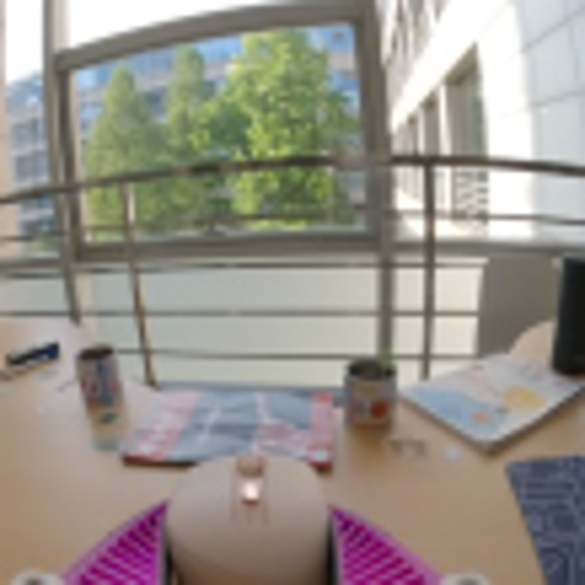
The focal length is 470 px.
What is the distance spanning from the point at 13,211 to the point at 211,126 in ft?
4.14

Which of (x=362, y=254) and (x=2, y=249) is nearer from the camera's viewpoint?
(x=362, y=254)

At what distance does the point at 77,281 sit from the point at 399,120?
175.9cm

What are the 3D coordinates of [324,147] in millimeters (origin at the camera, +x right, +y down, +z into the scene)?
(142, -607, 1902)

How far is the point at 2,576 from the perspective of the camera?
0.35 m

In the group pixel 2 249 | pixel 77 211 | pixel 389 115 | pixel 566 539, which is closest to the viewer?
pixel 566 539

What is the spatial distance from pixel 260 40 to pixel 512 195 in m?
1.27

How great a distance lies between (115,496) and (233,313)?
1.59 metres

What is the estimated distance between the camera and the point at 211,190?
2.02m

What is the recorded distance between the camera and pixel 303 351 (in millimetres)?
2126

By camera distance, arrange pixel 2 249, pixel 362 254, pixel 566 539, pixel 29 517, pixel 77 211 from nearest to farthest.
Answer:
pixel 566 539 → pixel 29 517 → pixel 362 254 → pixel 77 211 → pixel 2 249

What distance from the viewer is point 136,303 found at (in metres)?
2.10

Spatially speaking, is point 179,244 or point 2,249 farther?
point 2,249

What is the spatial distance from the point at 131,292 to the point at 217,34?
1.25 m

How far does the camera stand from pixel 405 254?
194.6cm

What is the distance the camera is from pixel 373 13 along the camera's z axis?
1.69m

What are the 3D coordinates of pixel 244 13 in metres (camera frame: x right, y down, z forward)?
(-0.179, -1.232, 1.788)

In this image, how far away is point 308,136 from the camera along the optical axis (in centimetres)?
189.9

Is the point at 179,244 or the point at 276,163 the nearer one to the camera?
the point at 276,163

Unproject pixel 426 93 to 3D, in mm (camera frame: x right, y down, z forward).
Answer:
(622, -910, 1947)

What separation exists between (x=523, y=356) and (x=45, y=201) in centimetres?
228.7

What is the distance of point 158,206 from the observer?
6.776 feet

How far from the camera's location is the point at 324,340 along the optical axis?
6.884 feet
